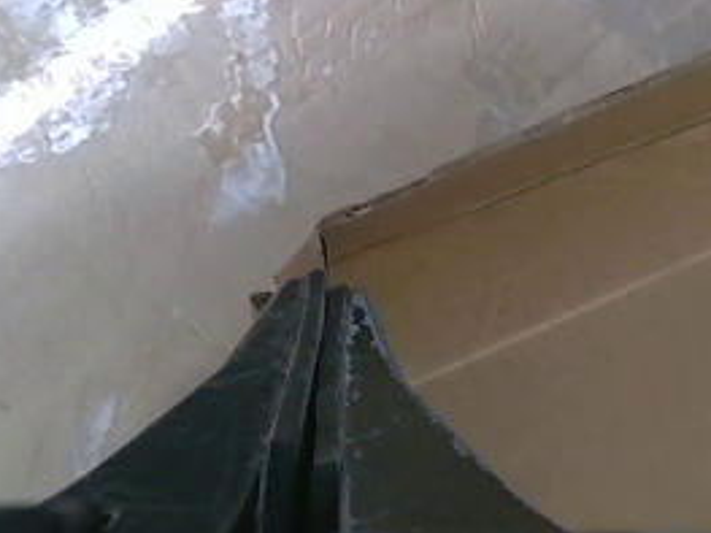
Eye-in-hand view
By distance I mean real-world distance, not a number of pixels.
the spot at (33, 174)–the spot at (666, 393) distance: 5.6 in.
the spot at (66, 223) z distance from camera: 9.4 in.
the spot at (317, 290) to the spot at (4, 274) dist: 4.6 in.
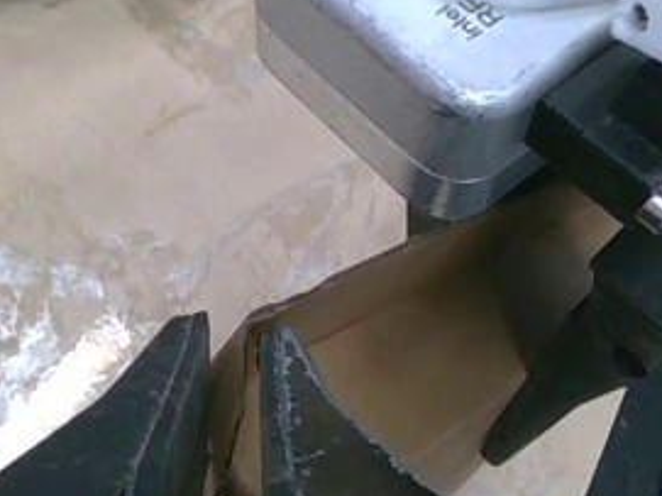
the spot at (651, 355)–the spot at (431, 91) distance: 3.7 in.
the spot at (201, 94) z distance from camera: 17.0 in.
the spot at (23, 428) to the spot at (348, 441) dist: 10.0 in.
